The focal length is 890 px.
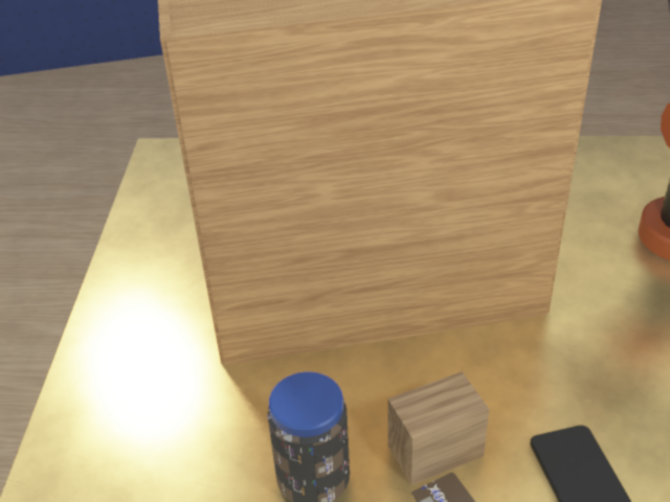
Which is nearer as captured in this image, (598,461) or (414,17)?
(414,17)

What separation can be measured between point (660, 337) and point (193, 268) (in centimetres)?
61.9

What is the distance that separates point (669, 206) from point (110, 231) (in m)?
0.79

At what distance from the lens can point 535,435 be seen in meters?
0.99

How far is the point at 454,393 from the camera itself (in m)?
0.94

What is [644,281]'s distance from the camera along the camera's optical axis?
1.18m

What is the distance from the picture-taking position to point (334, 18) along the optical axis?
0.82 meters

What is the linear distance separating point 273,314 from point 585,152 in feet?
2.07

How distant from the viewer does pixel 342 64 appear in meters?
0.85

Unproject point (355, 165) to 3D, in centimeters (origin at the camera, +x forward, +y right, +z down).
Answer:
(93.1, 2.1, -8.9)

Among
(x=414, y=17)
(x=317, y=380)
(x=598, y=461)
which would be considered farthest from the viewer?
(x=598, y=461)

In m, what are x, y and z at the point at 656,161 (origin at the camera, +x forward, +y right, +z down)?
(1.376, 0.499, -0.139)

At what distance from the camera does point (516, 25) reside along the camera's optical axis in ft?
2.81

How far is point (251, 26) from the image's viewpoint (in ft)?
2.68

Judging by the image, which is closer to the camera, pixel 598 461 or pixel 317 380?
pixel 317 380

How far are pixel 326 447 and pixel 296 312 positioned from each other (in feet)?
0.73

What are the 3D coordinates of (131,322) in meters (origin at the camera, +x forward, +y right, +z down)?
(1.155, -0.265, 0.093)

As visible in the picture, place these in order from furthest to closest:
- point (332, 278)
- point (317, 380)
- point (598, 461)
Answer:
1. point (332, 278)
2. point (598, 461)
3. point (317, 380)

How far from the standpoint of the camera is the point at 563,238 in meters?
1.25

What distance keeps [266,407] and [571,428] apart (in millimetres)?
348

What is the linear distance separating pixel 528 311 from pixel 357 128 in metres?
0.37

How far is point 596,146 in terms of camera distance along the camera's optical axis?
55.58 inches
